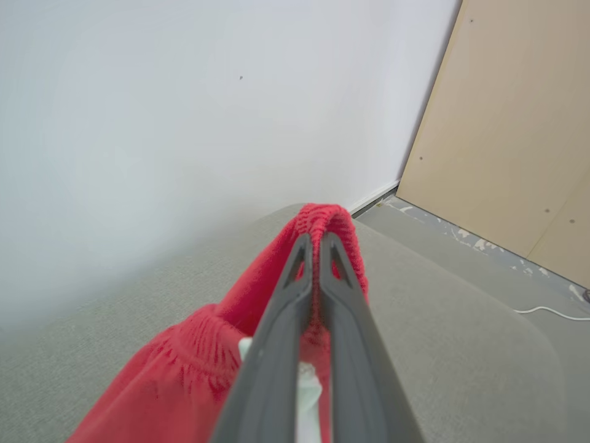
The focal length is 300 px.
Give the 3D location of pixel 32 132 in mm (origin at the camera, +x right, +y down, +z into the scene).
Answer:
(-299, -101, 349)

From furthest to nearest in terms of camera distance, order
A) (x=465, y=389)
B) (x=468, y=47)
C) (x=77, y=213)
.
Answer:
(x=468, y=47), (x=77, y=213), (x=465, y=389)

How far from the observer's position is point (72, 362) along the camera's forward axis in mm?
278

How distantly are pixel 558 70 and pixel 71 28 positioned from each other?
1.100 m

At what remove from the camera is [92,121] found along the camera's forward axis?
391 millimetres

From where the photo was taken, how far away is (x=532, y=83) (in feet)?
2.722

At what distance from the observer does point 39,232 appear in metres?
0.400

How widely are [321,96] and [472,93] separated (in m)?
0.602

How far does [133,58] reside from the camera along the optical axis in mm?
393

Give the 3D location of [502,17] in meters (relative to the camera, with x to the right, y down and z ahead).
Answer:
(0.608, -0.600, 0.833)

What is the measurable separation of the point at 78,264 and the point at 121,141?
0.652 feet

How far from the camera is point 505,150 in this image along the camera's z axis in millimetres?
937

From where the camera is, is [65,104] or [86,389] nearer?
[86,389]

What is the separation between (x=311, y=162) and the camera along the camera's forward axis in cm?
78.7

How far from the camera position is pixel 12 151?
34.4cm

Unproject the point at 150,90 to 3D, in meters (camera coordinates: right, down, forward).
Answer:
(-0.198, -0.180, 0.426)

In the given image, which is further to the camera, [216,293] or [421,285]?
[421,285]

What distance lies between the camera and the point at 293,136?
690 millimetres

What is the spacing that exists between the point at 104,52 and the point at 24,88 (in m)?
0.095

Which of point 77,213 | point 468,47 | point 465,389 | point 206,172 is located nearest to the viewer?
point 465,389

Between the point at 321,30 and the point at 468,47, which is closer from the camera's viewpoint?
the point at 321,30

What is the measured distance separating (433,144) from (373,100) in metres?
0.385

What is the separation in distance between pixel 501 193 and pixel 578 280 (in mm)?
386
